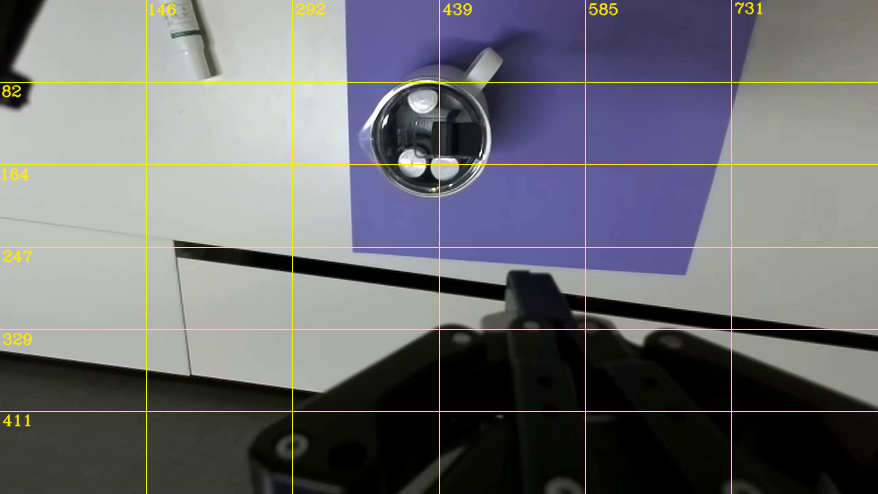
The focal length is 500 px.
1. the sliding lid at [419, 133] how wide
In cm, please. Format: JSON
{"estimate_cm": 8.0}
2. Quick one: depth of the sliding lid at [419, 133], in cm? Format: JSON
{"estimate_cm": 36.2}
